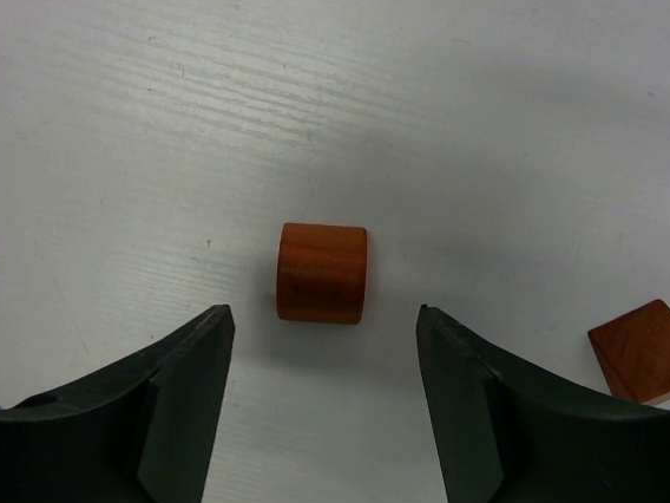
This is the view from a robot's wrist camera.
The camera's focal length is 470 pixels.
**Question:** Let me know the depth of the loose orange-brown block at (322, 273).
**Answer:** Approx. 6.1 inches

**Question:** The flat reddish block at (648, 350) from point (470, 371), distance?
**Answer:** Approx. 4.4 inches

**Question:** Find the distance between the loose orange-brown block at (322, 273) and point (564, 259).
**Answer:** Approx. 3.5 inches

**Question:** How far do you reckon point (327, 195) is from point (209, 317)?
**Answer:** Approx. 2.4 inches

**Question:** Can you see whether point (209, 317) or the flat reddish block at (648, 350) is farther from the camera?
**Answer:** The flat reddish block at (648, 350)

